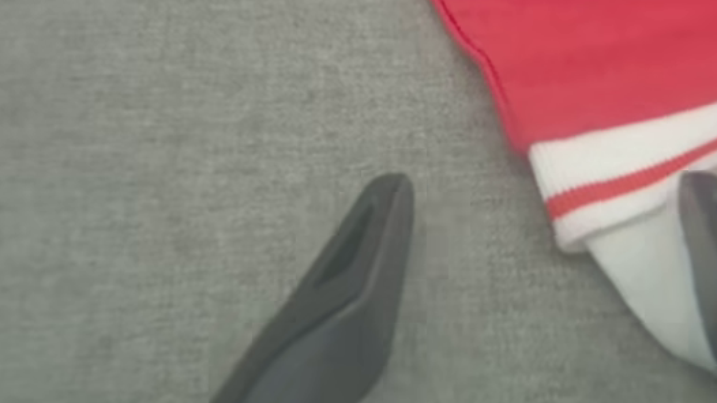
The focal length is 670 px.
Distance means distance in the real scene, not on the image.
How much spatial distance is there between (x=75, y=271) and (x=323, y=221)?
0.04m

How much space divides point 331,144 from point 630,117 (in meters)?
0.05

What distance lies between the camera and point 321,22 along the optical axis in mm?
134

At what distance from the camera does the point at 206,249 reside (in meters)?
0.12

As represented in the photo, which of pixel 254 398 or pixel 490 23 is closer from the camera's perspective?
pixel 254 398

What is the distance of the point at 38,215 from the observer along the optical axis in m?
0.12

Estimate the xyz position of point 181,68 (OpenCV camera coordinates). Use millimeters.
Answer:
(-31, -24, 133)

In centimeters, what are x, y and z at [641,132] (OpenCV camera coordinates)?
(4.7, -1.1, 10.7)

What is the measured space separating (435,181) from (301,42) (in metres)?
0.04

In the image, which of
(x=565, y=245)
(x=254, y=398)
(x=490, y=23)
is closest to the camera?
(x=254, y=398)

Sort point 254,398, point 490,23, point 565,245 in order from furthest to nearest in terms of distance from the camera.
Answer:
point 490,23 > point 565,245 > point 254,398

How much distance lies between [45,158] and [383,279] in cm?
7.0

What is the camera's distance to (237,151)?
0.12 m

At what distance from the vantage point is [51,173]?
0.418ft

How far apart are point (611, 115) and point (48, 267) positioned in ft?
0.30

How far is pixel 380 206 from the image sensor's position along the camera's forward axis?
0.10 meters

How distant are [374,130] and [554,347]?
49 mm

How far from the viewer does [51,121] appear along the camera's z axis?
13.2cm

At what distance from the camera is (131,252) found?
11.9cm

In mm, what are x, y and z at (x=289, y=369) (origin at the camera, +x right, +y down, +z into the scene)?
(-7, 17, 75)

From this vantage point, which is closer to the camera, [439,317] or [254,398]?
[254,398]

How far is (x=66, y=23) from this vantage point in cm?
14.2
